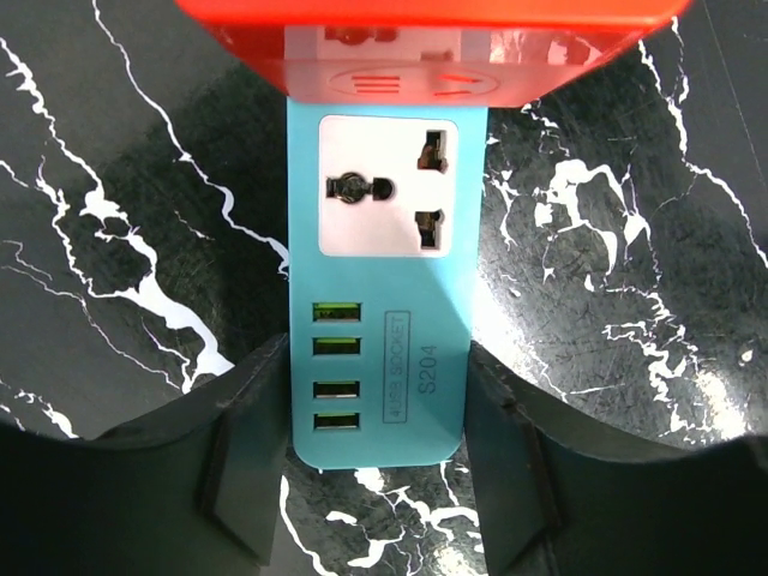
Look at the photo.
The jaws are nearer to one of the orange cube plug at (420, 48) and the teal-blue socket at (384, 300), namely the teal-blue socket.
